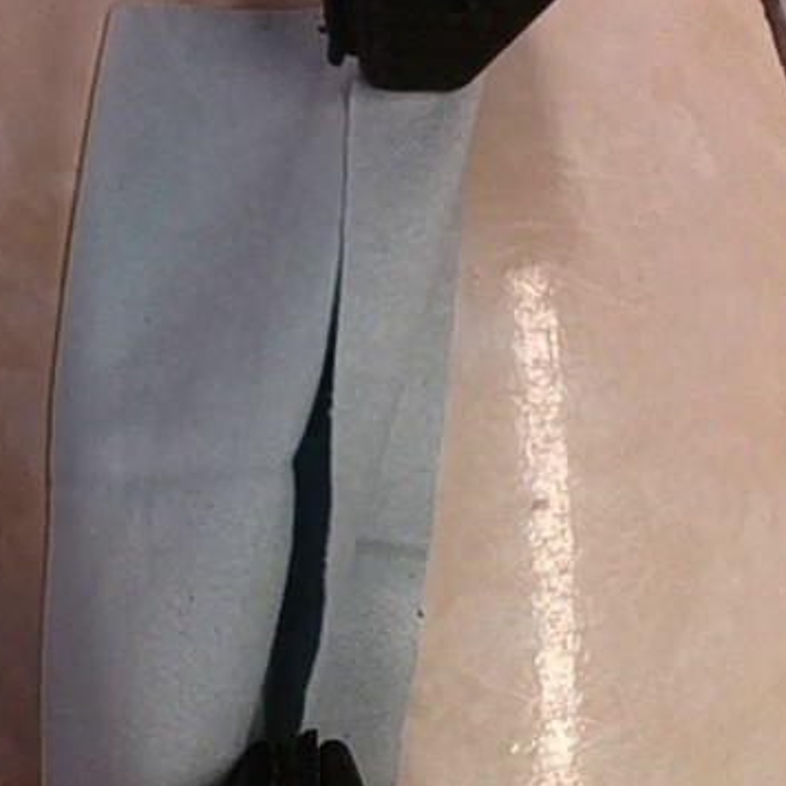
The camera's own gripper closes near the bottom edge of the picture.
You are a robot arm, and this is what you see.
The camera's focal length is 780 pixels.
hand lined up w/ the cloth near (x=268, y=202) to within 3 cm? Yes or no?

no

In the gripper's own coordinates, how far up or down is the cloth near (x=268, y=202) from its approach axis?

6.3 cm up

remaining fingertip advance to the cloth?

4.4 cm

